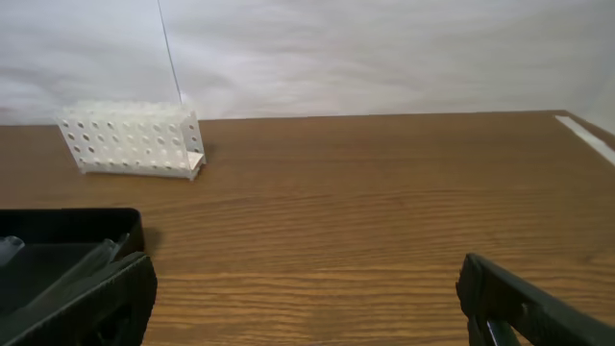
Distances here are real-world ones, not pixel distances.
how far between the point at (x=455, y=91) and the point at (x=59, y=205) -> roughly 68.0 cm
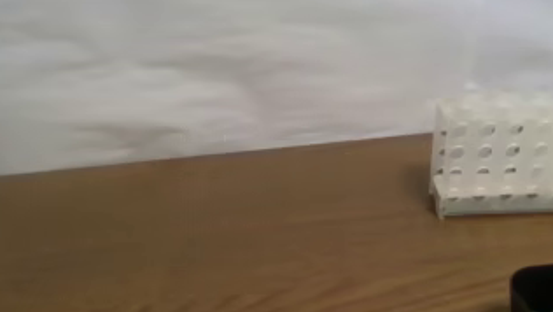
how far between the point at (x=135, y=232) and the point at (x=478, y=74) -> roughly 40.9 cm
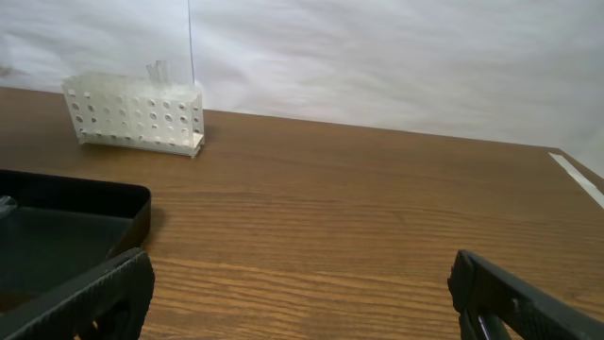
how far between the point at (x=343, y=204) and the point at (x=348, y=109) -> roughly 27.5 cm
